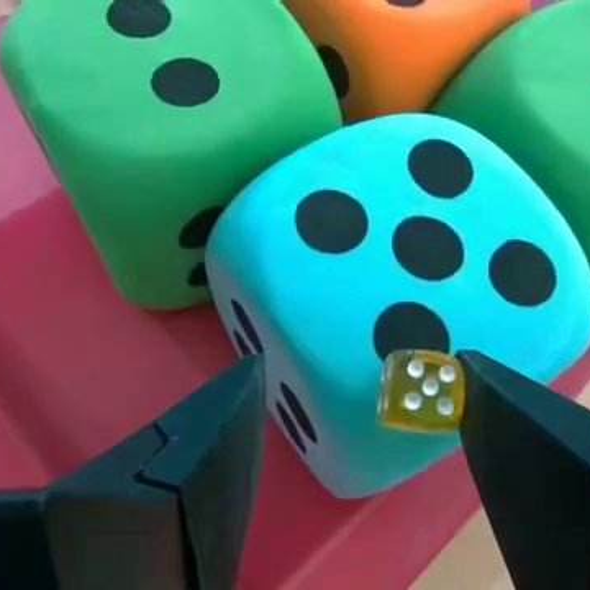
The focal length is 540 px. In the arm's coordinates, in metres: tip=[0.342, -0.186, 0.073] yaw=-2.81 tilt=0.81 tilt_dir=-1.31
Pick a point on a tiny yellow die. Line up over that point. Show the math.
Tiny yellow die: at (422, 394)
Going straight down, the gripper lands at: (371, 383)
Gap right in the image ≈ 0.007 m
Gap up in the image ≈ -0.004 m
Image right, in the arm's axes = (cos(yaw), sin(yaw)) = (cos(-2.81), sin(-2.81)) = (-0.946, -0.326)
Image up, in the arm's axes = (-sin(yaw), cos(yaw)) = (0.326, -0.946)
Move = gap right × image right + gap up × image up = 0.007 × (-0.946, -0.326) + (-0.004) × (0.326, -0.946) = (-0.008, 0.002) m
Goal = tip + move = (0.342, -0.186) + (-0.008, 0.002) = (0.334, -0.184) m
Length of the move = √((-0.008)² + 0.002²) = 0.008 m
Lined up already (within 0.02 m)? 0.008 < 0.02, so yes
